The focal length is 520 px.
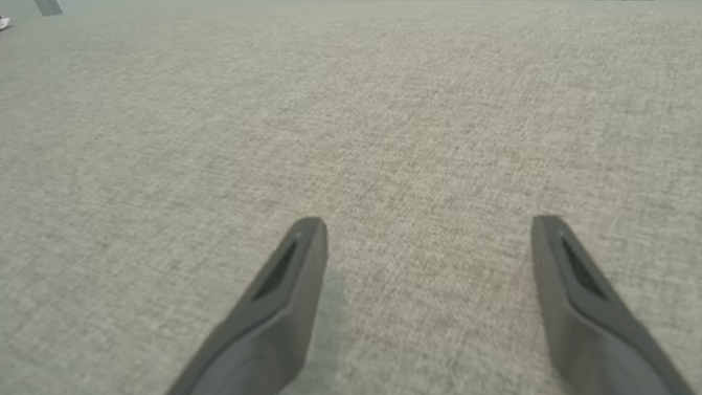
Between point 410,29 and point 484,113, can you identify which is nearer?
point 484,113

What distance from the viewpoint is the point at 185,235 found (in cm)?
13.8

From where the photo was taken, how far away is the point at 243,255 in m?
0.126

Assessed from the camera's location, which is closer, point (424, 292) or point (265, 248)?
point (424, 292)

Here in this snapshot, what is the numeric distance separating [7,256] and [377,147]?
105 millimetres

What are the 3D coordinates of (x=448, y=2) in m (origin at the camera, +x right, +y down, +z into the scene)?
(0.047, -0.095, 0.246)

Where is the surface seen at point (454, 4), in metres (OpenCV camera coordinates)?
(0.050, -0.092, 0.242)

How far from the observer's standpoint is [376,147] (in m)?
0.150

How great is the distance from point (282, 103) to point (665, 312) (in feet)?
0.461

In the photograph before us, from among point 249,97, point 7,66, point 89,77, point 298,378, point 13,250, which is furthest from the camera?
point 7,66

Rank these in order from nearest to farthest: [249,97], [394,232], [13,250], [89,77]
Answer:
[394,232]
[13,250]
[249,97]
[89,77]

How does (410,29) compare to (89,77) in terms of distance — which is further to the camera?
(89,77)

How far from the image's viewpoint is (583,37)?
0.185 m

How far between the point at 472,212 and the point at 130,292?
0.082 meters

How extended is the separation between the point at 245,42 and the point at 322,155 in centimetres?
12.6

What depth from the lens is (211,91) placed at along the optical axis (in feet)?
0.696

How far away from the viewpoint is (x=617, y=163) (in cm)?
12.1

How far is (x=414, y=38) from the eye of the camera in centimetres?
21.6

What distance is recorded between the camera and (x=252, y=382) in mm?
77

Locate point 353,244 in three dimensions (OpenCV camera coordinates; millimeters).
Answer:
(1, 11, 120)

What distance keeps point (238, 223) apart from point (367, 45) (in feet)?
0.374

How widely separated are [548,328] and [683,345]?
2.3 centimetres

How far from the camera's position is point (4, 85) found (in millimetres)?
279
